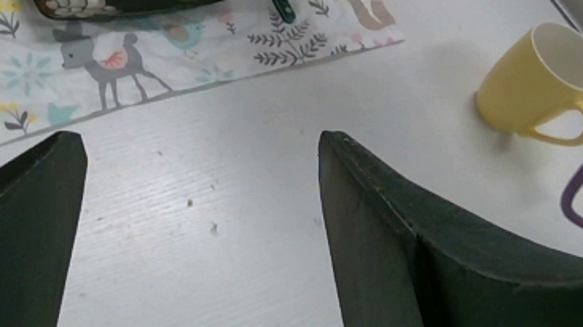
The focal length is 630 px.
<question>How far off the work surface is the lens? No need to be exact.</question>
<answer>439 millimeters.</answer>
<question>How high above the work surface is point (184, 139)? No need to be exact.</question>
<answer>0 millimeters.</answer>
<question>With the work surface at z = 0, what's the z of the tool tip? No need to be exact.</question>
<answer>312 millimeters.</answer>
